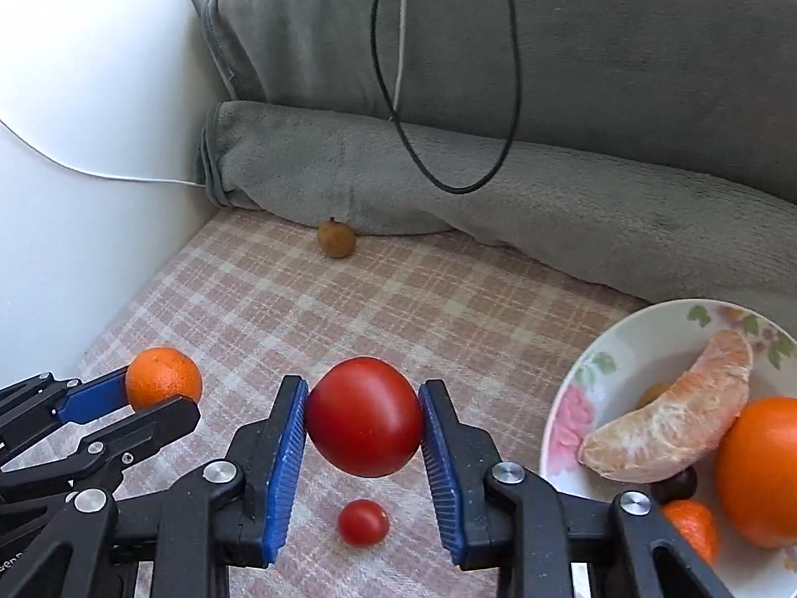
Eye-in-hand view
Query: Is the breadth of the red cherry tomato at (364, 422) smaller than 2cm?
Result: No
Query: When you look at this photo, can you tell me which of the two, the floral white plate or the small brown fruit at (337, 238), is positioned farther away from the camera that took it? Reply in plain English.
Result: The small brown fruit is further.
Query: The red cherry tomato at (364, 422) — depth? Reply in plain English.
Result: 10.1cm or so.
